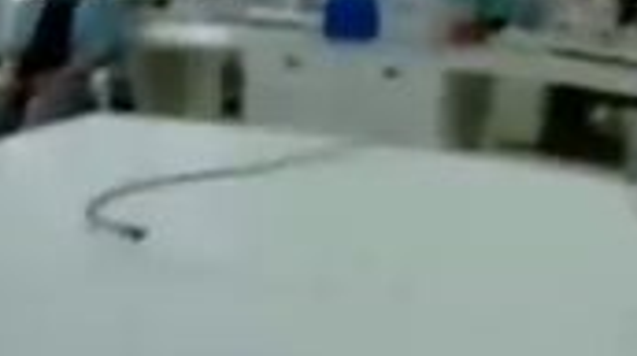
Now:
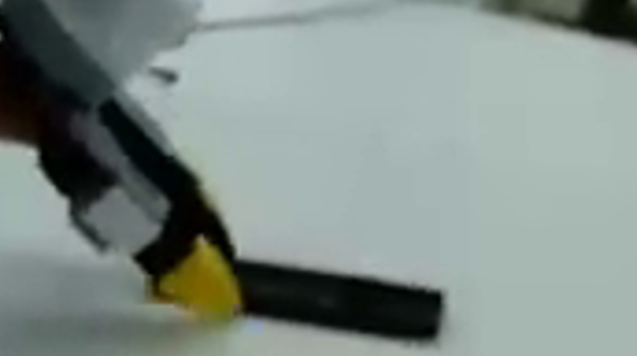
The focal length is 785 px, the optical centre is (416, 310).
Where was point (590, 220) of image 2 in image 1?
[545, 351]
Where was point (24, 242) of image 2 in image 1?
out of view
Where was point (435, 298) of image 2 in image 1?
out of view
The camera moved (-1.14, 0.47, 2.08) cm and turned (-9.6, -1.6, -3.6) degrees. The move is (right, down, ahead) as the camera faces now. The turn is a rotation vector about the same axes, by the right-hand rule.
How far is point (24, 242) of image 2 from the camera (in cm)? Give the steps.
Match in image 1: out of view, so can't triangulate
Depth by eye ≈ 42.2 cm
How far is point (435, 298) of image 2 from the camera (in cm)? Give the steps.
Match in image 1: out of view, so can't triangulate
Depth by eye ≈ 39.9 cm
